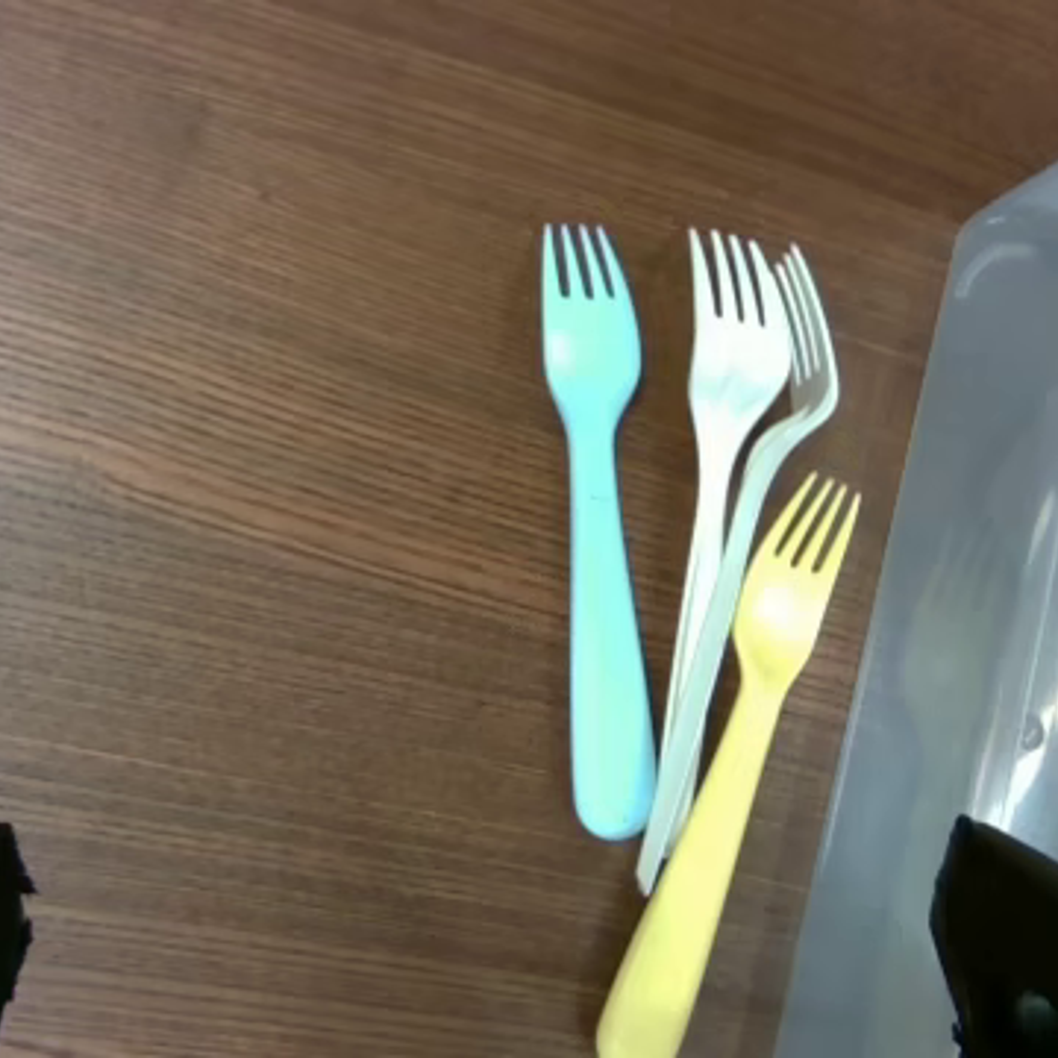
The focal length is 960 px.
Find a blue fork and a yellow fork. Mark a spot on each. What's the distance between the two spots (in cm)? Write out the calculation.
Blue fork: at (589, 324), depth ≈ 24.2 cm
Yellow fork: at (806, 545), depth ≈ 26.0 cm
Offset in the image plane ≈ 8.3 cm
Depth offset = 26.0 - 24.2 = 1.8 cm
Distance = √(offset in the image plane² + depth offset²) = √(8.3² + 1.8²) = 8.5 cm
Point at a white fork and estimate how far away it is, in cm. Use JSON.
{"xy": [812, 351], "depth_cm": 24.9}
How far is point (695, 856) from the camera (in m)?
0.24
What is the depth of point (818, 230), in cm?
27.2
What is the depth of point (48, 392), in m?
0.22
